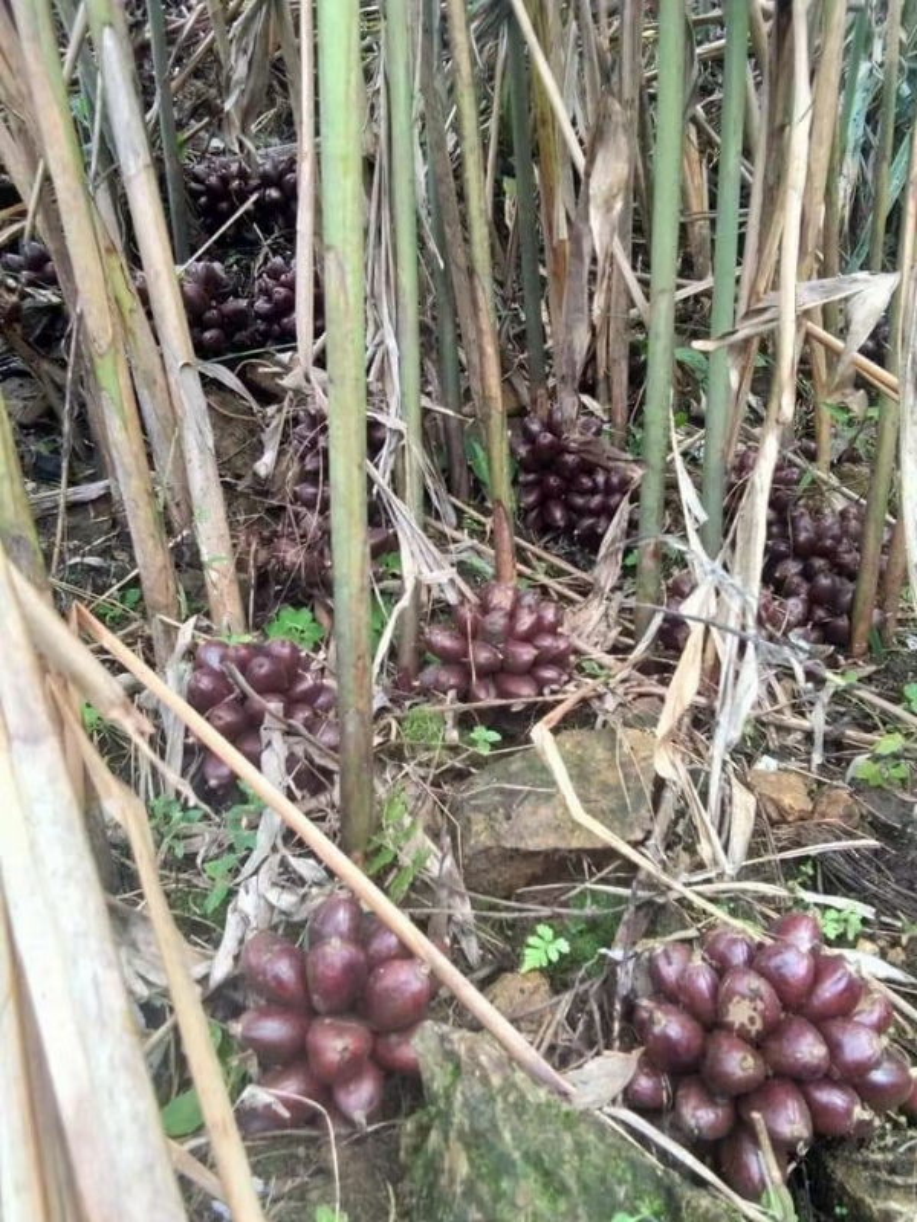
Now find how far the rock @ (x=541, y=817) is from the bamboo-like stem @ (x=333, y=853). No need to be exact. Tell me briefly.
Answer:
Estimated: 193 mm.
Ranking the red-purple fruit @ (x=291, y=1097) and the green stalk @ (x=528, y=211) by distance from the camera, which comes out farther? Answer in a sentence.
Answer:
The green stalk is deeper.
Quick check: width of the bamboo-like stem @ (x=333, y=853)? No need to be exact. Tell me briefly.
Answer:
9 mm or so.
